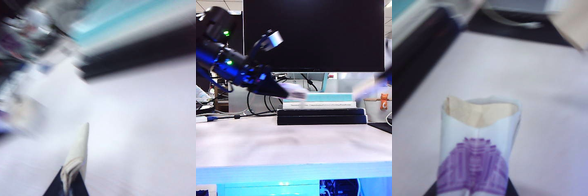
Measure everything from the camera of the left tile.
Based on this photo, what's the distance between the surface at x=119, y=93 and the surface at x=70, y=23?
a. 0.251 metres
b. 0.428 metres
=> b
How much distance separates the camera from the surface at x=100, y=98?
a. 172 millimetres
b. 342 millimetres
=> b
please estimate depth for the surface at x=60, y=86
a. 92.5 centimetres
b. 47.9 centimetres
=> b
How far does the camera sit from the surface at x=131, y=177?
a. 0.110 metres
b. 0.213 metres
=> b
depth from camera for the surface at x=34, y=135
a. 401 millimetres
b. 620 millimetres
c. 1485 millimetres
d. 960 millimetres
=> a
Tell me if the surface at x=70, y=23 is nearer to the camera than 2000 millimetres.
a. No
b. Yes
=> b
